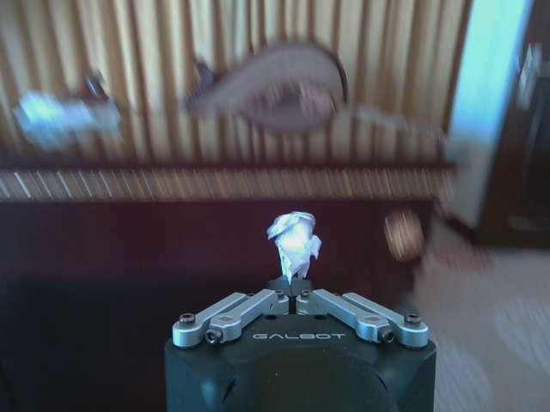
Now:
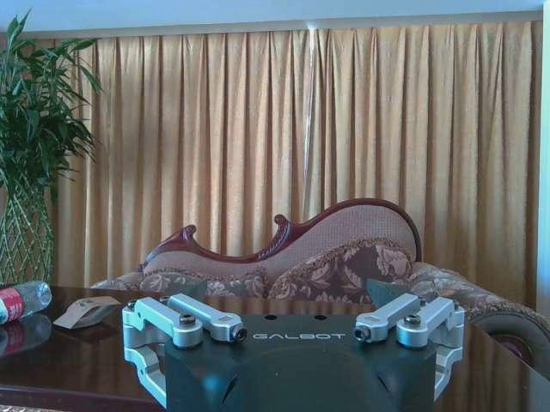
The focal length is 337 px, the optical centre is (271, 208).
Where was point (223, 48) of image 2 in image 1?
out of view
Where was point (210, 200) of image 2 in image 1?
[121, 46]
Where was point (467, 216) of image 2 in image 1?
[398, 63]
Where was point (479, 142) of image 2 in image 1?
out of view
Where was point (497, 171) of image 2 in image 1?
[433, 13]
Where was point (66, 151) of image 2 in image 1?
out of view
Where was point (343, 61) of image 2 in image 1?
out of view
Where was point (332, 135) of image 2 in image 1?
out of view
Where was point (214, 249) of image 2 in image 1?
[133, 105]
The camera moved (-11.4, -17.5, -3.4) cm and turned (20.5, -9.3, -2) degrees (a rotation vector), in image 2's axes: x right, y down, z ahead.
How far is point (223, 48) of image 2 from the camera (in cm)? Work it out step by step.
In image 1: out of view, so can't triangulate
Estimated depth ≈ 260.2 cm
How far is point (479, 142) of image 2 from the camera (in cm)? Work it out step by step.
In image 1: out of view, so can't triangulate
Estimated depth ≈ 242.5 cm
